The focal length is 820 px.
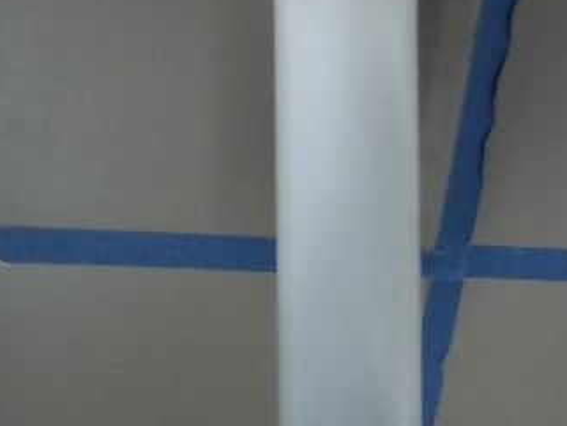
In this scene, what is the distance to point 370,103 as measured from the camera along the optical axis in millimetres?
132

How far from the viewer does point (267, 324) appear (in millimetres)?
223

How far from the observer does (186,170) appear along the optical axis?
0.204 m

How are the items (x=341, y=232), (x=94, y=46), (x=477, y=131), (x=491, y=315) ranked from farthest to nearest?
(x=491, y=315) → (x=477, y=131) → (x=94, y=46) → (x=341, y=232)

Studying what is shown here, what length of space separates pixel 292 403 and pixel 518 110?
110 millimetres

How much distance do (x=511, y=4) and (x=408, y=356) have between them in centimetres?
10.3

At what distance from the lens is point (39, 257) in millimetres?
207

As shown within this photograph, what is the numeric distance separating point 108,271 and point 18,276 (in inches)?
0.88

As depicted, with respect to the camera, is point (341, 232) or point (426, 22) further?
point (426, 22)

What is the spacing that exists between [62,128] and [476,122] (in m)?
0.103

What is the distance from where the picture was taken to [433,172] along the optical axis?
0.701 ft

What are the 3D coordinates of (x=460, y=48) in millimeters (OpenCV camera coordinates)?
(44, -41, 203)

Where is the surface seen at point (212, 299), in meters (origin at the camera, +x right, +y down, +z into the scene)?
(-0.019, 0.023, 0.218)

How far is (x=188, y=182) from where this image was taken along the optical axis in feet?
0.673

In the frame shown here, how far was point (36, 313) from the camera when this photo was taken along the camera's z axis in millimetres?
212

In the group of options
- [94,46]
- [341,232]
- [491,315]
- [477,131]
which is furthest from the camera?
[491,315]

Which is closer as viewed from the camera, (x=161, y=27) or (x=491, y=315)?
(x=161, y=27)

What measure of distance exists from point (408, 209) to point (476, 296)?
0.101 meters

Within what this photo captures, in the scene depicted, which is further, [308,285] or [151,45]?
[151,45]

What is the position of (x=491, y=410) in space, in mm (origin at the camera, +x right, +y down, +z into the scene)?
(62, 59, 245)

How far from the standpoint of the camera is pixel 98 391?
0.731 ft

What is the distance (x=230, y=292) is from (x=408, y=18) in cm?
10.5

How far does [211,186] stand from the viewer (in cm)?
20.7
